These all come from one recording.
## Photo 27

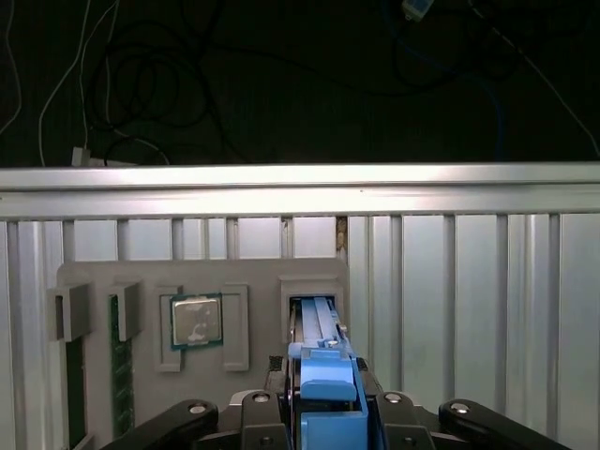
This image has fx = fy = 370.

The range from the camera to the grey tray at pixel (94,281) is 26 centimetres.
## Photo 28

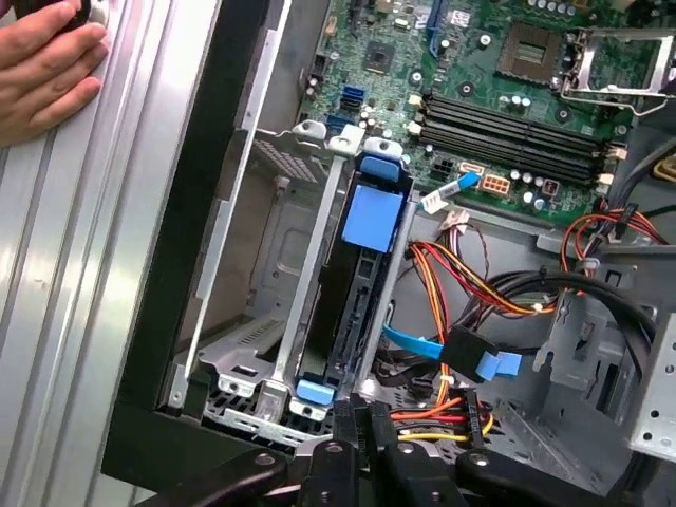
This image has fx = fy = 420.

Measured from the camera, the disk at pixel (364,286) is 19 centimetres away.
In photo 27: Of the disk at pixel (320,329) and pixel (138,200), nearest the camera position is the disk at pixel (320,329).
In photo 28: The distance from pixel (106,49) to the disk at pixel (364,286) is 33 centimetres.
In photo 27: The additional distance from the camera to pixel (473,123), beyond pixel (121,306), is 87 centimetres.
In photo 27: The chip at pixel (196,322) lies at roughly 25 centimetres from the camera.
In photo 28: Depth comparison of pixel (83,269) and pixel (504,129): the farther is pixel (83,269).
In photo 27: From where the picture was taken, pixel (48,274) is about 27 centimetres away.
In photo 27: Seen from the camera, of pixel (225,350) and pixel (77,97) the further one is pixel (77,97).
